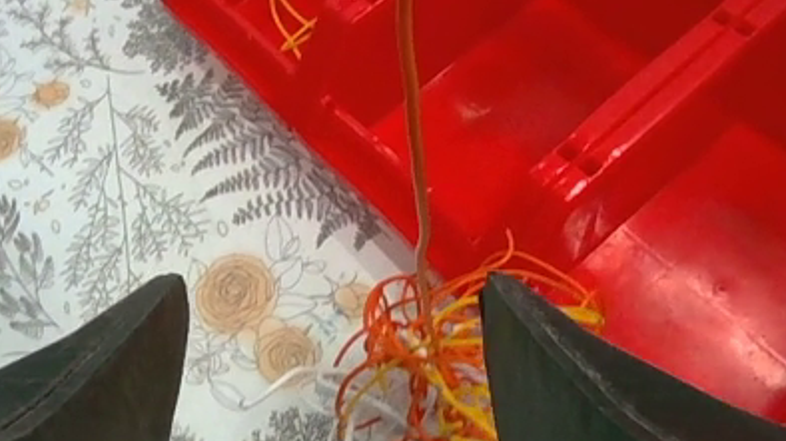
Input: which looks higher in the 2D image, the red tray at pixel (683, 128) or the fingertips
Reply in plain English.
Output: In the 2D image, the red tray at pixel (683, 128) appears higher than the fingertips.
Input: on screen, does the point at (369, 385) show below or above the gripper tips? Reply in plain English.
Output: In the picture, the point at (369, 385) is below the gripper tips.
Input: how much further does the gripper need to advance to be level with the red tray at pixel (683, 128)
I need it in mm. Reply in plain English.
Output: Measured along the approach axis, the fingertips are short of the red tray at pixel (683, 128) by 144 mm.
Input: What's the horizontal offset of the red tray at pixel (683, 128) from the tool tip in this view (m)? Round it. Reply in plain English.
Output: The arm's lateral step to align the jaws with the red tray at pixel (683, 128) is 0.14 m right.
